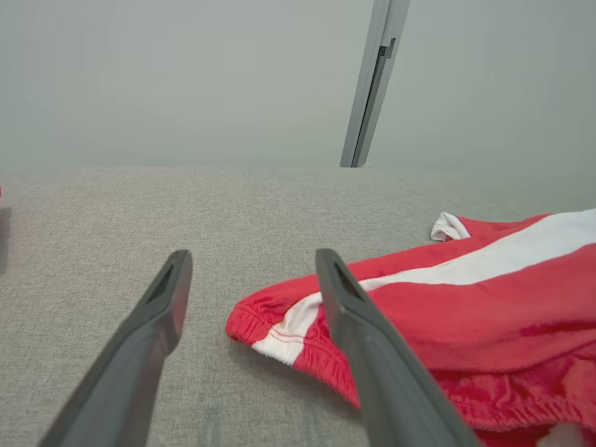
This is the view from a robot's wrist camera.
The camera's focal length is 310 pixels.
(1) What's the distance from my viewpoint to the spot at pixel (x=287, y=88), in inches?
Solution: Around 24.8 inches
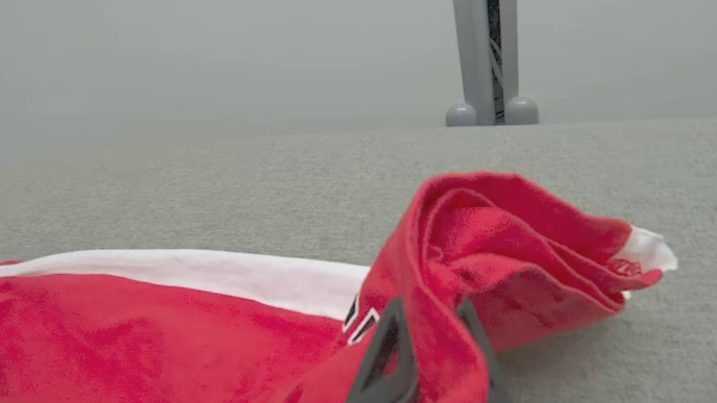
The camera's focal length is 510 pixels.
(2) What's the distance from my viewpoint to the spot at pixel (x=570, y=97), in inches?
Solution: Around 23.6 inches
